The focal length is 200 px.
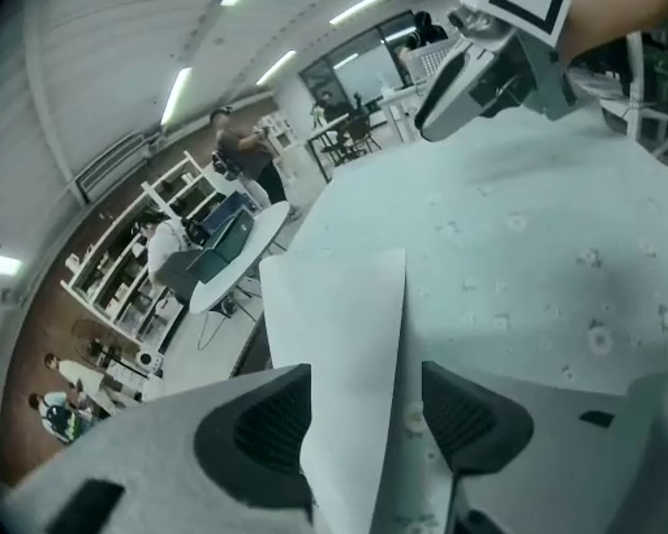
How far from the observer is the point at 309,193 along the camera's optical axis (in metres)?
3.31

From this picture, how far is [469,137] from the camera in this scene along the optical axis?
12.79 inches

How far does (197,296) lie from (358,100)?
592.3cm

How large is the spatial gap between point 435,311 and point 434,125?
17.2 centimetres

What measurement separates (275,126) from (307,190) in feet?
10.33

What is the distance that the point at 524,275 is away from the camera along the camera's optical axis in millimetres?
127

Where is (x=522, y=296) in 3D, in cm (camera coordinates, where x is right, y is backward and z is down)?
(15.7, -11.9, 2.5)

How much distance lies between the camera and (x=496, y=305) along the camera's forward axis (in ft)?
0.43

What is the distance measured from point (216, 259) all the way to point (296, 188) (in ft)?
13.25

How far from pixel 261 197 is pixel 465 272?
5118 millimetres

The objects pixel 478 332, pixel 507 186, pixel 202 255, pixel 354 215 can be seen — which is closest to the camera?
pixel 478 332

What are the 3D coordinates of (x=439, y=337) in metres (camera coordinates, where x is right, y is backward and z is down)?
(0.088, -0.145, 0.061)

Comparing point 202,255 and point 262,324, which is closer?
point 262,324

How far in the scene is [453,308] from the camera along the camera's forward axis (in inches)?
6.03

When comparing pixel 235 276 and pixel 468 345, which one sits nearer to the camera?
pixel 468 345

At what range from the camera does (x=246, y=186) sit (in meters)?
4.42

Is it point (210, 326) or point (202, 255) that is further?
point (210, 326)

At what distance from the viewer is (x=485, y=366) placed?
0.11 m

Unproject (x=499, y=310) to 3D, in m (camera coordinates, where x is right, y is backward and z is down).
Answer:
(0.136, -0.126, 0.037)

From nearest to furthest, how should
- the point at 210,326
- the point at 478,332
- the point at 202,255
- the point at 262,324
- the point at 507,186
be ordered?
the point at 478,332
the point at 507,186
the point at 262,324
the point at 202,255
the point at 210,326

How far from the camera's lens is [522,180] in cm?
18.3

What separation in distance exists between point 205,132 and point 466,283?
5.61m

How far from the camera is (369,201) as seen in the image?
36.4 cm
